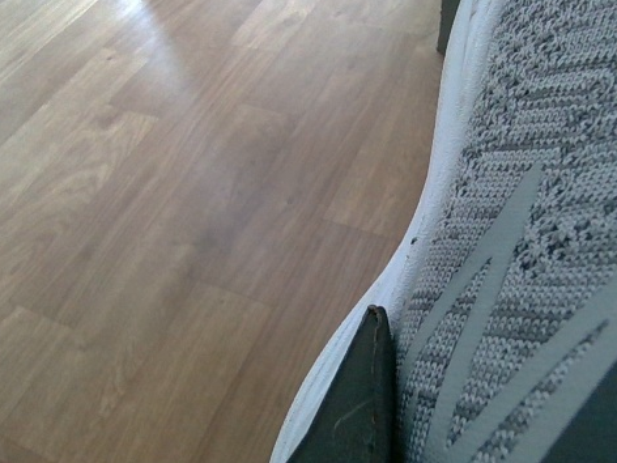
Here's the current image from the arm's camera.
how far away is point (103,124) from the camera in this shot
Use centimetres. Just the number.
84.0

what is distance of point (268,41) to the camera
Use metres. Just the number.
0.904

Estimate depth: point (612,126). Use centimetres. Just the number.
7.2

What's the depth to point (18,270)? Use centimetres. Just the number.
69.4

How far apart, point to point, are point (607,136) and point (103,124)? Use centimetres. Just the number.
86.5

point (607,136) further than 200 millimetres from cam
no

